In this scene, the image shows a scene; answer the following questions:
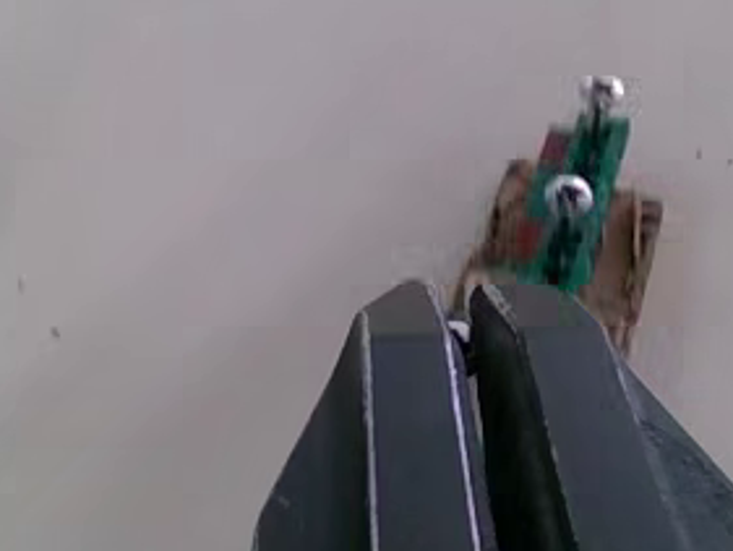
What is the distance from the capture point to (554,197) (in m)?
0.138

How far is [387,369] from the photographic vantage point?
76 millimetres

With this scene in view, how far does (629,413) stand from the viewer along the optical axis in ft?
0.231

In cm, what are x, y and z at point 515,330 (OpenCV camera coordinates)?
(1.1, 0.4, 7.8)

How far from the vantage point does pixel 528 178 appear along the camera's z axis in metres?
0.158

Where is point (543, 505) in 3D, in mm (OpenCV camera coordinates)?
(11, 15, 66)

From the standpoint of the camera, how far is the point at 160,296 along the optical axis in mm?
155

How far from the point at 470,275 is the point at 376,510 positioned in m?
0.090

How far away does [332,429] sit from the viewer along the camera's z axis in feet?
0.242

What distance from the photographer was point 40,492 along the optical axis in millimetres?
140

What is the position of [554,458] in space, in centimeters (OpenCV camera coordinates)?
(1.2, 1.2, 6.6)

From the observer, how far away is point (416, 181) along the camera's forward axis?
0.163m

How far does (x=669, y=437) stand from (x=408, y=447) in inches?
0.73

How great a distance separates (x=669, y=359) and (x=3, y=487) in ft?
0.309

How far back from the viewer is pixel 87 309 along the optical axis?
154 mm

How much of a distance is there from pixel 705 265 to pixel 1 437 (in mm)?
105

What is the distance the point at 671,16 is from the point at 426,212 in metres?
0.064
